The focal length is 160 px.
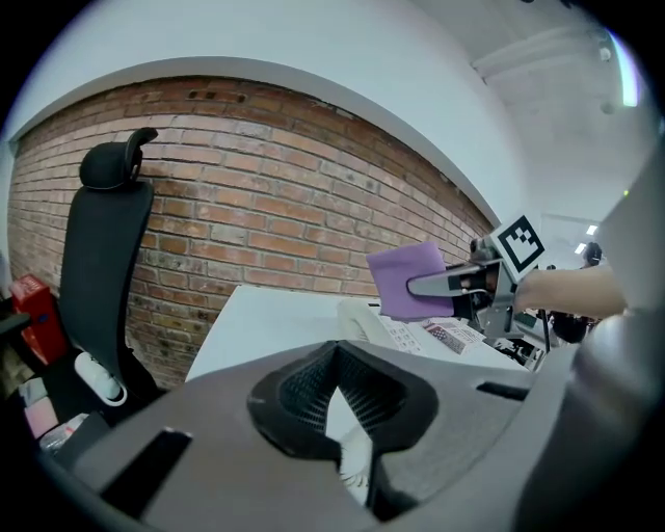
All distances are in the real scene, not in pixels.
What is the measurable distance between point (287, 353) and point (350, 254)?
530 millimetres

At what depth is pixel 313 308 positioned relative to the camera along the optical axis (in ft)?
1.51

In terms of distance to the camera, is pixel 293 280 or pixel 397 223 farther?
pixel 397 223

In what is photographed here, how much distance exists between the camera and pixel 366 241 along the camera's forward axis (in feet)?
2.00

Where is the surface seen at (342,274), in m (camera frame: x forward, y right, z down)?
(0.605, 0.034, 0.040)

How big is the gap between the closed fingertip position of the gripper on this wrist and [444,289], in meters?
0.16

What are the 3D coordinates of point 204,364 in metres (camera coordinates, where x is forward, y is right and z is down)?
(0.171, -0.193, 0.149)

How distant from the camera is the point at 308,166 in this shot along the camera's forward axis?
1.547 feet

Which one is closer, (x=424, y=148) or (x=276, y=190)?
(x=276, y=190)

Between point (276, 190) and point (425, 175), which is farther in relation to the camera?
point (425, 175)

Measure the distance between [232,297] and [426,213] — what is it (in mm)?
876

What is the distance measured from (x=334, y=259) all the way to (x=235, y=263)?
13.45 inches

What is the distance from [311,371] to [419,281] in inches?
7.57

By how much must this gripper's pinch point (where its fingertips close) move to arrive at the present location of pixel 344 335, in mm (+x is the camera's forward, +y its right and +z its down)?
(200, 14, 94)

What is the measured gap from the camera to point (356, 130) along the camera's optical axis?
49.0 centimetres

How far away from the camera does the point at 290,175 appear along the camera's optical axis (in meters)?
0.46

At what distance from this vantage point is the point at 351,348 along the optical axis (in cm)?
9.1

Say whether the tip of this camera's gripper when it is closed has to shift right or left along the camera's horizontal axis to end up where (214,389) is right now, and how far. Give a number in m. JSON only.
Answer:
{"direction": "left", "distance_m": 0.053}

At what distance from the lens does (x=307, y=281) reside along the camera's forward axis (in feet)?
1.84

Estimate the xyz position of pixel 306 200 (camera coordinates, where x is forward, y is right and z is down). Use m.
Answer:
(0.496, -0.092, -0.215)

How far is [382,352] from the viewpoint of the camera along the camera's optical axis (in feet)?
0.27

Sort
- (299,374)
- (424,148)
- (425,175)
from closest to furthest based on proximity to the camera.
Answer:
1. (299,374)
2. (424,148)
3. (425,175)

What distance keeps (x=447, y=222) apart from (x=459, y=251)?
0.26 metres

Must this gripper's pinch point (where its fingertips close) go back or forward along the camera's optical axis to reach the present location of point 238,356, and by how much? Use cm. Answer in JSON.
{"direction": "forward", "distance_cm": 10.2}

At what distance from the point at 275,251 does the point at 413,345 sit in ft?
1.54

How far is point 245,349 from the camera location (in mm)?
233

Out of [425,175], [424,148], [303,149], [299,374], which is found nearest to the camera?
[299,374]
